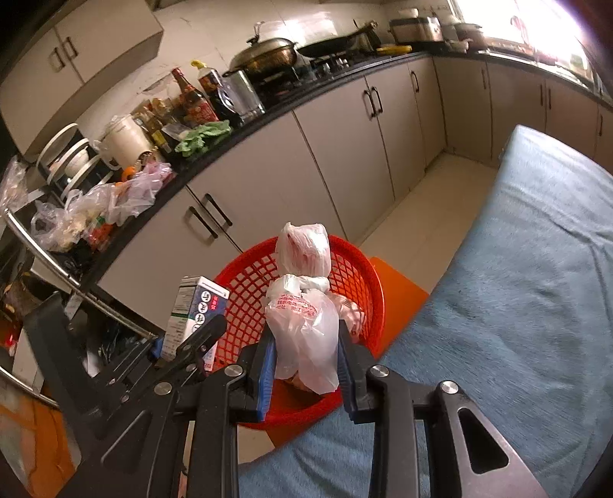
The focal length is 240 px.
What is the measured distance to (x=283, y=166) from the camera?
0.700 m

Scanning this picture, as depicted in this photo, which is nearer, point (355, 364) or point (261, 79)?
point (355, 364)

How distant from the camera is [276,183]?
0.716 metres

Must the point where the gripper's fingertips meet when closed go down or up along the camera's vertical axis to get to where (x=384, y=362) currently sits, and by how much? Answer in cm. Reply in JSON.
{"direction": "down", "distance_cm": 3.4}

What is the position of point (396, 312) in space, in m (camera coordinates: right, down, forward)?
(0.148, 0.075, 0.342)

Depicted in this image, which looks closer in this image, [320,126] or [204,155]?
[204,155]

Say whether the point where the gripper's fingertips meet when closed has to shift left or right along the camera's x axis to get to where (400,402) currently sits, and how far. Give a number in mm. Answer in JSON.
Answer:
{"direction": "right", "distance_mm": 29}

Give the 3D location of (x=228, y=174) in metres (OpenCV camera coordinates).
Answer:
(-0.208, -0.252, 0.607)

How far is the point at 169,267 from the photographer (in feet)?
2.026

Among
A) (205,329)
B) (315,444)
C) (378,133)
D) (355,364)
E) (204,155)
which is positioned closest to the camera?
(355,364)

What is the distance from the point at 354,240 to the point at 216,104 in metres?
0.855

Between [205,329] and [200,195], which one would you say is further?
[200,195]

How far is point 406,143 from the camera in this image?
102.8cm

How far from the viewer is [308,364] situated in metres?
0.099

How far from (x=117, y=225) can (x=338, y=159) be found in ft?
2.556

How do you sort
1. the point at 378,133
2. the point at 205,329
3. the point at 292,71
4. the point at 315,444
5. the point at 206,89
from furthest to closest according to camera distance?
the point at 378,133
the point at 292,71
the point at 206,89
the point at 205,329
the point at 315,444

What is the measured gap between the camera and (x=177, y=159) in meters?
0.608

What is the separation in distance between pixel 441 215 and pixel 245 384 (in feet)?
4.200

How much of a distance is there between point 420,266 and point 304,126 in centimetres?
75.2

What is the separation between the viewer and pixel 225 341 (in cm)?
27.3

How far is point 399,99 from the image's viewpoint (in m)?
0.850

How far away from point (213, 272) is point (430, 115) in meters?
1.440

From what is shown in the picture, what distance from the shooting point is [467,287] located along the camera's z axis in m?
0.154

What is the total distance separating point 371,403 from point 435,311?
12.1 centimetres

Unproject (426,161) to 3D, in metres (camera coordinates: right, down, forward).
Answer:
(0.785, -0.645, 1.229)

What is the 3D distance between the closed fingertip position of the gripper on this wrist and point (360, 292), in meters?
0.102

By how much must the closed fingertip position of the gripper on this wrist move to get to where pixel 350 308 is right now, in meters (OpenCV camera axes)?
(0.038, -0.001, 0.055)
